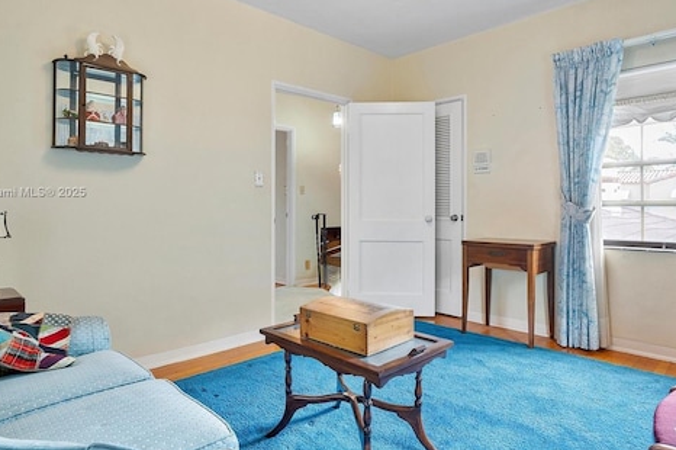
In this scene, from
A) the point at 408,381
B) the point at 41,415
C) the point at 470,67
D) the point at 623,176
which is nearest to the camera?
the point at 41,415

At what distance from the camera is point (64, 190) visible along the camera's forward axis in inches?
104

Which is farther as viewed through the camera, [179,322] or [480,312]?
[480,312]

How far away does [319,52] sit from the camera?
3.85m

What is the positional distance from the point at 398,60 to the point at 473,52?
915 mm

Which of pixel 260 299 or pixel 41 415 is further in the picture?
pixel 260 299

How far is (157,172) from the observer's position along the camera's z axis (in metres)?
2.98

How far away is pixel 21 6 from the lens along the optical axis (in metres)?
2.44

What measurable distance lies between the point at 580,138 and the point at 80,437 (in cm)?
323

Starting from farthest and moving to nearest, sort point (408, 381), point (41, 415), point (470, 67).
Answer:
1. point (470, 67)
2. point (408, 381)
3. point (41, 415)

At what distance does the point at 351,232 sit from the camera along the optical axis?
4148 mm

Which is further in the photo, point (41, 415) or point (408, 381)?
point (408, 381)

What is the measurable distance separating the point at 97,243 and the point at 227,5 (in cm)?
189

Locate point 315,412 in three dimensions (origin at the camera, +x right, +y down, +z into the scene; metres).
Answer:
(-0.10, 0.92, 2.29)

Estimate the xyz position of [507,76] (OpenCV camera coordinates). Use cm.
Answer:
(141, -124, 355)

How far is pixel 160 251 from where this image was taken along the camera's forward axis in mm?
3020

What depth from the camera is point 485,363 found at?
2.90 metres

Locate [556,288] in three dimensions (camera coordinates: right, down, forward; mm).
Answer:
(1649, 469, 3297)

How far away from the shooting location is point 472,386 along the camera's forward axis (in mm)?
2554

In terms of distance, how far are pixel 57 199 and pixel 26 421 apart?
162cm

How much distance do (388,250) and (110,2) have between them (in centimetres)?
282

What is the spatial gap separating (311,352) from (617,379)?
1.97 meters

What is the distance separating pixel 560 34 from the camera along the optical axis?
320 centimetres
